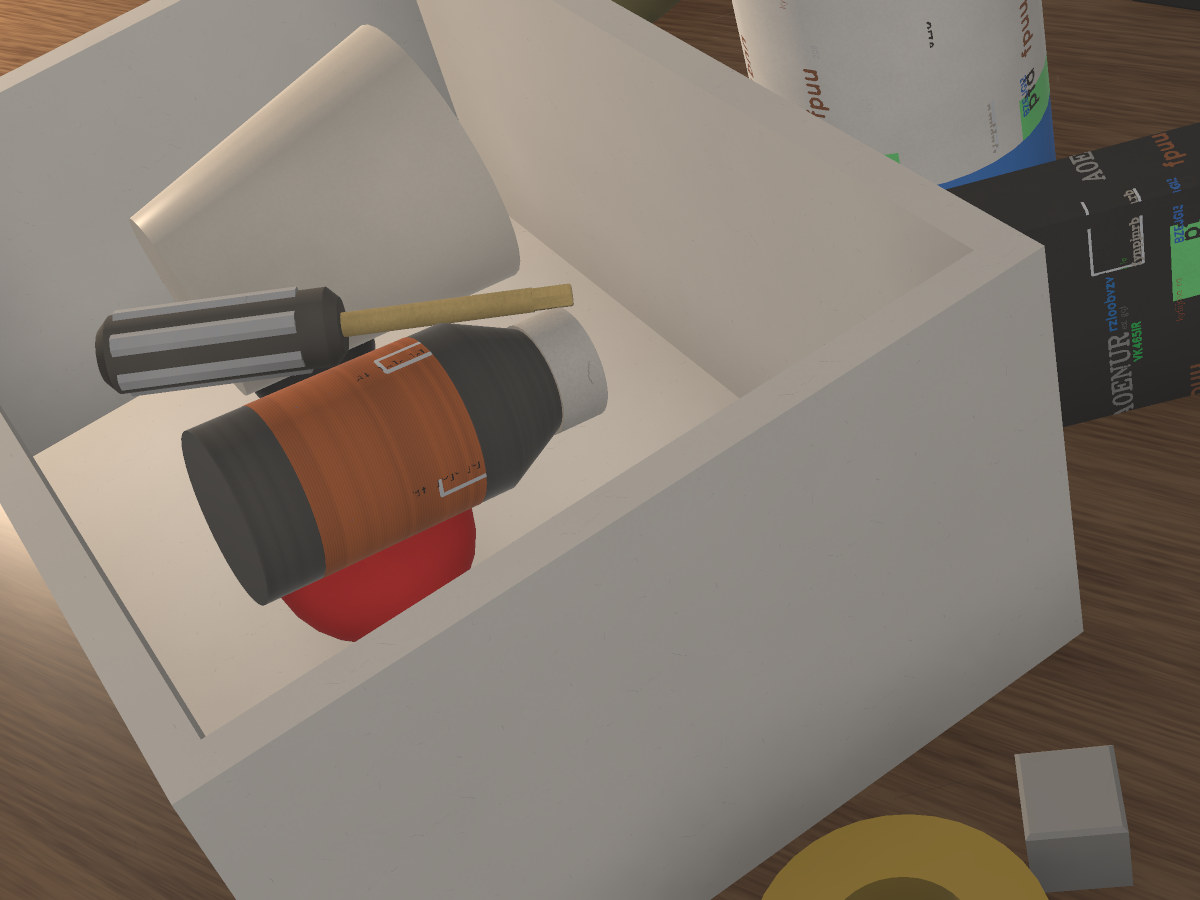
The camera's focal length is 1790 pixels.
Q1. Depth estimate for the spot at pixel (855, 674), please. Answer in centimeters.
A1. 39.8

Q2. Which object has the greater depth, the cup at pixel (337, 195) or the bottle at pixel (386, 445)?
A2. cup

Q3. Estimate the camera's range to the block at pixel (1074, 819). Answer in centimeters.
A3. 37.7

